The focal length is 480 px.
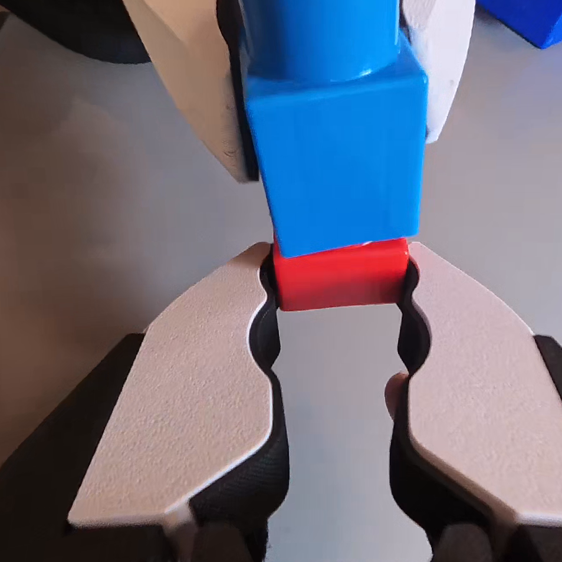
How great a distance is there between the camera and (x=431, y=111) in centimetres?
9.6

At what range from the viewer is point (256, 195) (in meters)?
0.25

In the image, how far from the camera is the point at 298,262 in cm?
10.9

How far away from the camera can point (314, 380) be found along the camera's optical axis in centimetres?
19.6

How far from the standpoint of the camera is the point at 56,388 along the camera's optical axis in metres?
0.19

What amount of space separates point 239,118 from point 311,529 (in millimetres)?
140

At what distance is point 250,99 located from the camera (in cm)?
7.9

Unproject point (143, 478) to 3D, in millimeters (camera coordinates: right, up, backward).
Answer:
(-19, -28, -70)

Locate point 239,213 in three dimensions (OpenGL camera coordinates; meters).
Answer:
(-0.018, 0.034, -0.240)

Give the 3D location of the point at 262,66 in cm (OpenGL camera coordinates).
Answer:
(-0.2, 3.6, -8.1)

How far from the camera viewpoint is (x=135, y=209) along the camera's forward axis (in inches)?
9.42

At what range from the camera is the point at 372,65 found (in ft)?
0.25

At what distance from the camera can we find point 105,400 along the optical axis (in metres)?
0.08
